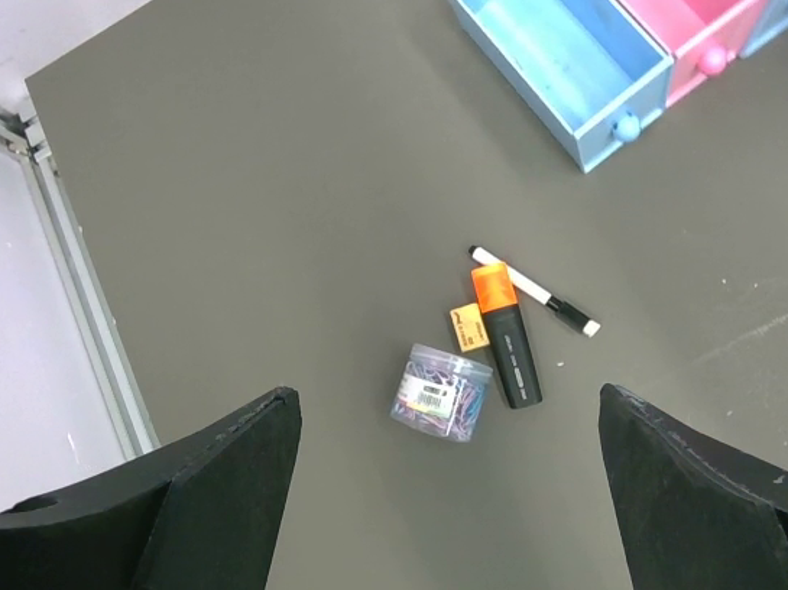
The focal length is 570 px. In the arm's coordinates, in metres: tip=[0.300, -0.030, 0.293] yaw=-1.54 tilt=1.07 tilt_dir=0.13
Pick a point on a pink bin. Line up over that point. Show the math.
Pink bin: pixel (697, 9)
Spot straight below the gripper: (520, 425)
Error right in the image ≈ 0.143 m
Error up in the image ≈ 0.306 m
Image right, in the arm's axes = (cos(yaw), sin(yaw)) = (cos(-1.54), sin(-1.54)) = (0.031, -1.000)
Image up, in the arm's axes = (-sin(yaw), cos(yaw)) = (1.000, 0.031)
Move = error right × image right + error up × image up = 0.143 × (0.031, -1.000) + 0.306 × (1.000, 0.031) = (0.310, -0.134) m
Target = tip + move = (0.300, -0.030) + (0.310, -0.134) = (0.610, -0.164) m
Distance to move = √(0.310² + (-0.134)²) = 0.338 m
Lined up before moving (within 0.02 m)? 0.338 ≥ 0.02, so no
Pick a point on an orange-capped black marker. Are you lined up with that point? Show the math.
Orange-capped black marker: pixel (498, 301)
Spot straight below the gripper: (520, 425)
Error right in the image ≈ -0.012 m
Error up in the image ≈ 0.087 m
Image right, in the arm's axes = (cos(yaw), sin(yaw)) = (cos(-1.54), sin(-1.54)) = (0.031, -1.000)
Image up, in the arm's axes = (-sin(yaw), cos(yaw)) = (1.000, 0.031)
Move = error right × image right + error up × image up = -0.012 × (0.031, -1.000) + 0.087 × (1.000, 0.031) = (0.087, 0.015) m
Target = tip + move = (0.300, -0.030) + (0.087, 0.015) = (0.387, -0.015) m
Distance to move = √(0.087² + 0.015²) = 0.088 m
Lined up (within 0.02 m)? 0.088 ≥ 0.02, so no
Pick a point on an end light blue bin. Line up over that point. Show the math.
End light blue bin: pixel (574, 55)
Spot straight below the gripper: (520, 425)
Error right in the image ≈ 0.052 m
Error up in the image ≈ 0.284 m
Image right, in the arm's axes = (cos(yaw), sin(yaw)) = (cos(-1.54), sin(-1.54)) = (0.031, -1.000)
Image up, in the arm's axes = (-sin(yaw), cos(yaw)) = (1.000, 0.031)
Move = error right × image right + error up × image up = 0.052 × (0.031, -1.000) + 0.284 × (1.000, 0.031) = (0.286, -0.043) m
Target = tip + move = (0.300, -0.030) + (0.286, -0.043) = (0.586, -0.073) m
Distance to move = √(0.286² + (-0.043)²) = 0.289 m
Lined up before moving (within 0.02 m)? 0.289 ≥ 0.02, so no
